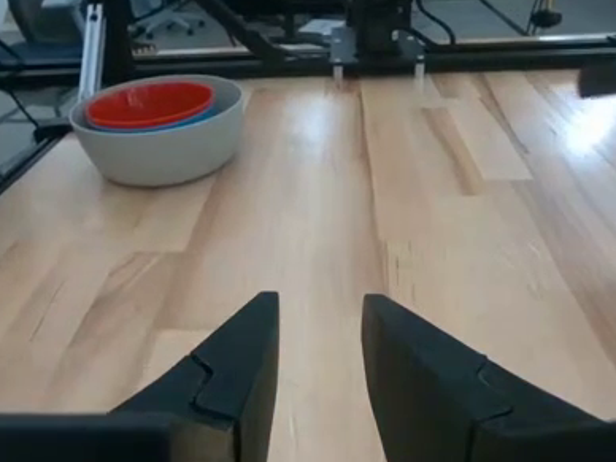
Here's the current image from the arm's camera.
Q: Find the distance between the point at column 197, row 396 and the camera. [millimetres] Roughly is fine.
A: 62
Q: How far is the point at column 469, row 164 from me, looking through this camera (millimetres)? Roughly is fine.
A: 470
Q: Check if the point at column 319, row 321 is closer to camera than the point at column 70, row 394. (yes/no)
A: No
Q: Work out how far the point at column 408, row 118 is from the camera's viewpoint. [millimetres] Roughly is fine.
A: 568
Q: What is the direct line distance between the point at column 70, row 394 and the point at column 116, row 356 (millimetres)? Roughly is fine.
A: 31
Q: distance the point at column 197, row 396 and the point at column 408, row 118
[millimetres] Roughly is fine.
A: 540
Q: Find the depth of the point at column 7, row 251. [millimetres] Roughly is fine.
A: 373
Q: Roughly how far is the point at column 469, row 164 from the point at column 319, row 321 in the actual scene (millimetres)? Roughly is fine.
A: 243
